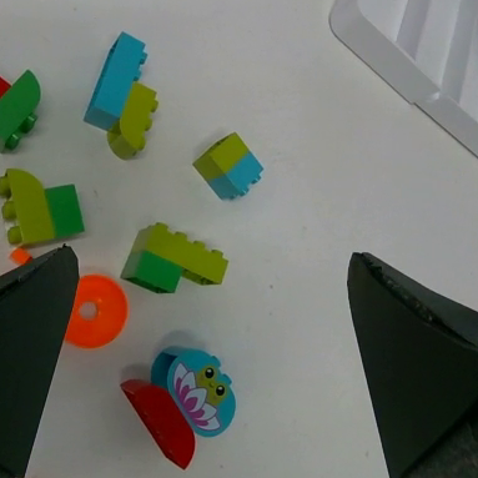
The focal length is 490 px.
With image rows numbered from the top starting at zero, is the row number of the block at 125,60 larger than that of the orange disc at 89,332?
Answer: No
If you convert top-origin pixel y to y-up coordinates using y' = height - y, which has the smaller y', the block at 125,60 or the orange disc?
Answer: The orange disc
